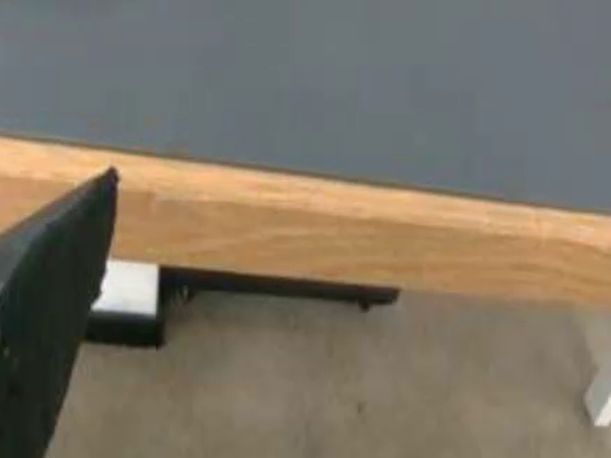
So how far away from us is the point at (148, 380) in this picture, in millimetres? around 1130 mm
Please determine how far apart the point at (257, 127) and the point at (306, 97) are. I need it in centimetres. around 2.5 cm
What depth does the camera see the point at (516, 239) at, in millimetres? around 216 mm
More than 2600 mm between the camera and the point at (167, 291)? no
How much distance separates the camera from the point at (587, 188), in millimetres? around 235 mm
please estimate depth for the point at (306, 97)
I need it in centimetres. around 23.7 cm
